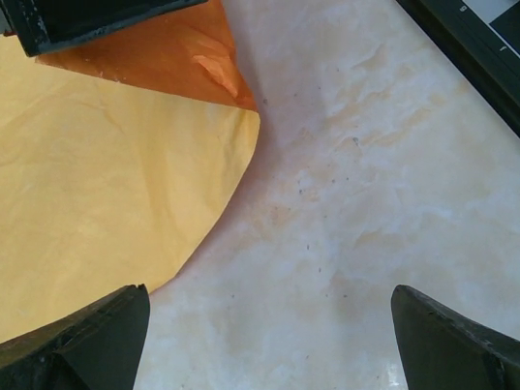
* **sideways move to the paper at (96,164) (centimeters; count right as positive):** -16.9
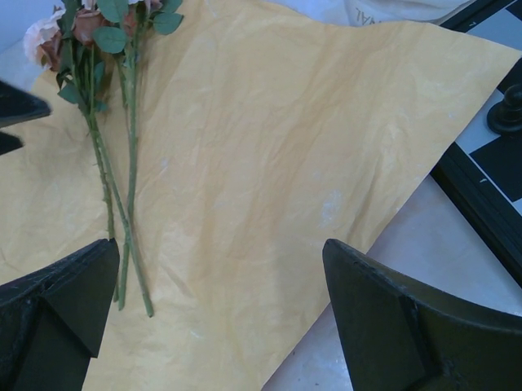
* **sideways move to the paper at (307,113) (centimeters; count right as positive):** 7.1
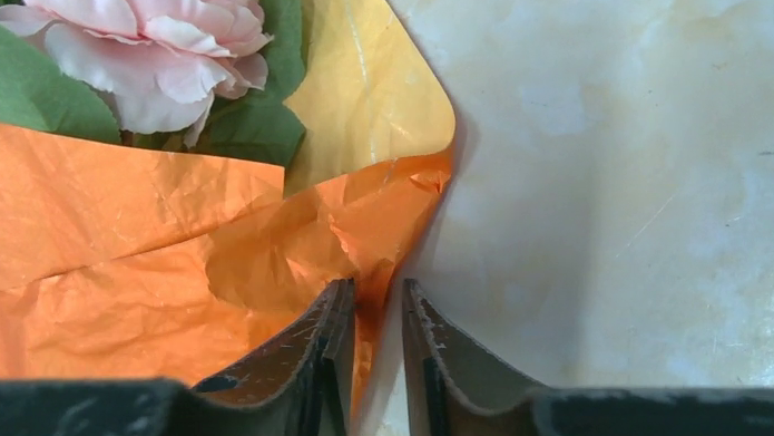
* **sideways move to the paper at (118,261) (centimeters; count right as positive):** -8.0
